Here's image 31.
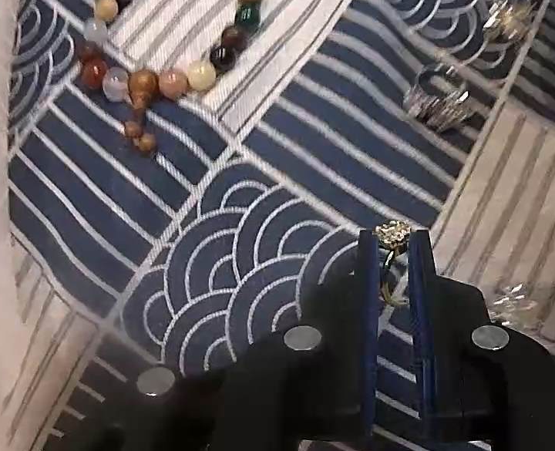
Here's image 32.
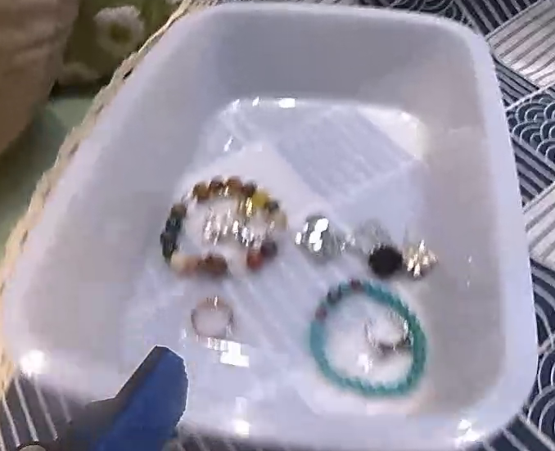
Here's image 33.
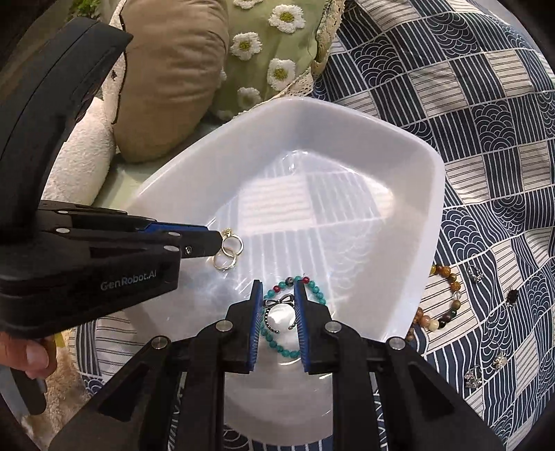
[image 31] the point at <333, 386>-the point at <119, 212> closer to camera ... The point at <333, 386>.
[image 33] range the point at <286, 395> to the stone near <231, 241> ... 141 mm.
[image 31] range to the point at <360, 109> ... 158 mm.
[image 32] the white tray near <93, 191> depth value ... 232 mm.
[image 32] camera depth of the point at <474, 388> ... 169 mm.
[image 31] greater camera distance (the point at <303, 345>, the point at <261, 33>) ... The point at <261, 33>.
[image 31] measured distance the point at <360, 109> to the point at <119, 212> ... 88 mm.
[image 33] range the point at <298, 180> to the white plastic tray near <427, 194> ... 140 mm.
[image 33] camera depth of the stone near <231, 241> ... 196 mm.
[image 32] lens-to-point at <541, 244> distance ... 261 mm.
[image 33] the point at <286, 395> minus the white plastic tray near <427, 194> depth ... -20 mm.
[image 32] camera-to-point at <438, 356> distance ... 223 mm.
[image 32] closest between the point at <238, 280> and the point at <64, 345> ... The point at <64, 345>.
